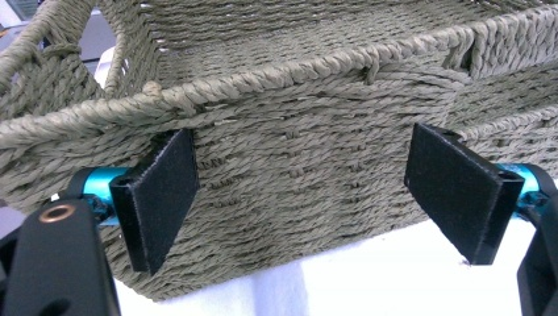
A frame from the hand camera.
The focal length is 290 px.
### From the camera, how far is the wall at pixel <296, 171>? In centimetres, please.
13.1 cm

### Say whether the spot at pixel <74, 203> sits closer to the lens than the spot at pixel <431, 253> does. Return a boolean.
true

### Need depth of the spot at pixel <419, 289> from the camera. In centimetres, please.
15.6 cm

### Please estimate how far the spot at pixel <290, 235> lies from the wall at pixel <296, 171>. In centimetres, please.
4.4 cm

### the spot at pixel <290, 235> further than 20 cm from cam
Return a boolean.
false

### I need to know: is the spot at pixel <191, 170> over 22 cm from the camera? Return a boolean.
false

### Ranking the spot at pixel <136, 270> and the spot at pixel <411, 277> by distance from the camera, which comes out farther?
the spot at pixel <411, 277>

